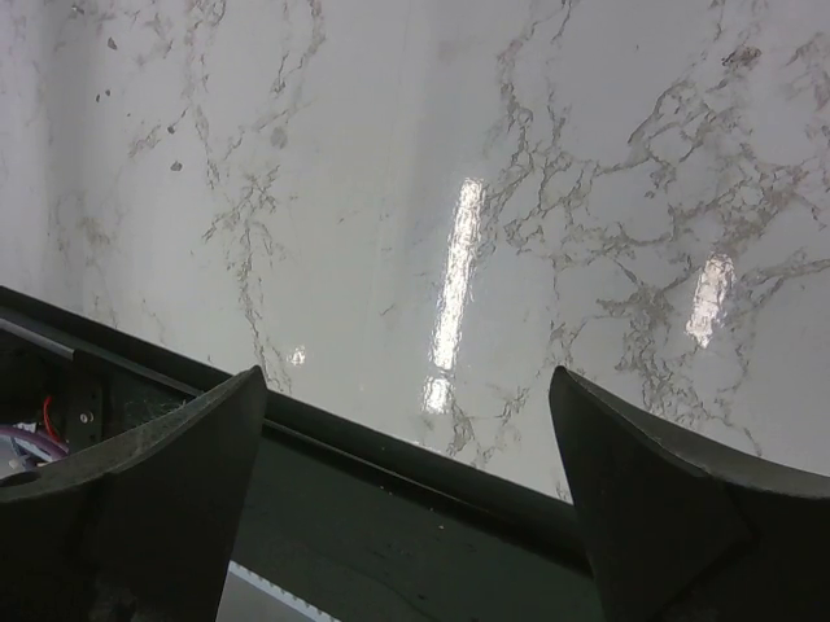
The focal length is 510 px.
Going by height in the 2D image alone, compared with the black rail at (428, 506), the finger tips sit higher.
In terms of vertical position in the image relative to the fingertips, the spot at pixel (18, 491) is further down.
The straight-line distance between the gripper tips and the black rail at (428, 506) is 193 mm.
